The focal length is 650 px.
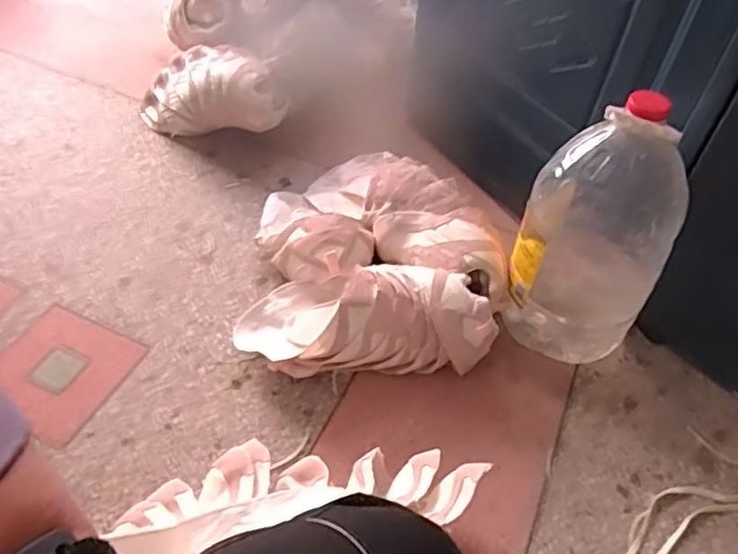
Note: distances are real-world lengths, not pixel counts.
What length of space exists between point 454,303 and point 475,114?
0.469 meters

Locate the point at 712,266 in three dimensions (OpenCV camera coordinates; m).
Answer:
(0.498, -0.015, 0.943)

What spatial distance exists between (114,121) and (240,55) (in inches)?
12.77

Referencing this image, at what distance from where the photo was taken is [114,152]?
127.7 centimetres

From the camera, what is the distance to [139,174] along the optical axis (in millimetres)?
1248

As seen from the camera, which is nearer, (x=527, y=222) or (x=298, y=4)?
(x=527, y=222)

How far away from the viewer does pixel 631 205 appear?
80.9cm

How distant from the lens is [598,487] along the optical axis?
2.929 feet

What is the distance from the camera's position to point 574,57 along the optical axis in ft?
3.329

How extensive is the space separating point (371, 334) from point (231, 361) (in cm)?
22.5

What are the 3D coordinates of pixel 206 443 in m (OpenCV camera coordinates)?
(-0.220, 0.226, 0.881)

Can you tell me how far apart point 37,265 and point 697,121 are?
3.381ft

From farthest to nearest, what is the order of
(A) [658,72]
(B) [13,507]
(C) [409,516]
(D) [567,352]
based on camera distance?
(D) [567,352], (A) [658,72], (C) [409,516], (B) [13,507]

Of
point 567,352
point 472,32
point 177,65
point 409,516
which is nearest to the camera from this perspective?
point 409,516

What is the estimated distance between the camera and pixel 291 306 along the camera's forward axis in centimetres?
100.3

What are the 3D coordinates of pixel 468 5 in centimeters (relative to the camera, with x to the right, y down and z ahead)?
(17.9, -48.9, 117.1)

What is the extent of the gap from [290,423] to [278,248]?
285 millimetres

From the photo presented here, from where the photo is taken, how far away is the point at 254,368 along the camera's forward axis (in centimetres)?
97.0

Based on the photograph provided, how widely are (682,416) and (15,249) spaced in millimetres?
1106

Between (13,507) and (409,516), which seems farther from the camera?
(409,516)

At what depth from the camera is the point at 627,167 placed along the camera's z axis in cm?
81.0

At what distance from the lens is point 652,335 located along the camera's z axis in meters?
1.088

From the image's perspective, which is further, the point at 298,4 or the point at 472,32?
the point at 298,4
